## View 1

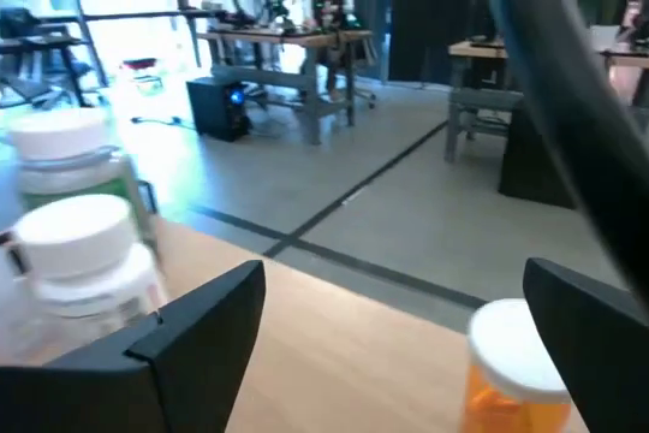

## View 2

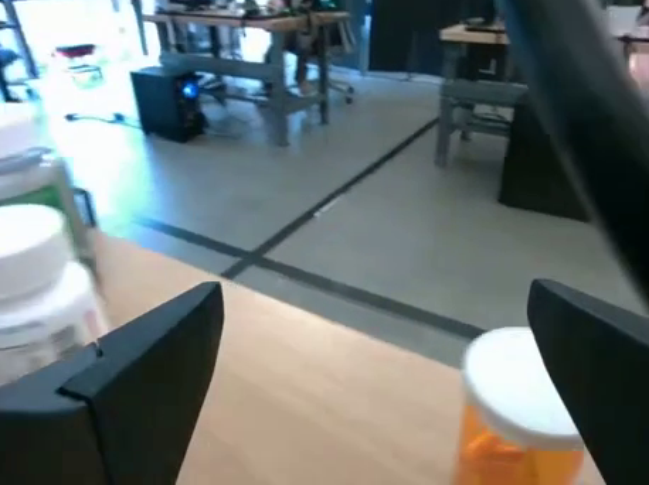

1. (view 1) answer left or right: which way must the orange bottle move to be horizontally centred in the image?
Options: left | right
left
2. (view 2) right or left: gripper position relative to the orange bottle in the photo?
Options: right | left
left
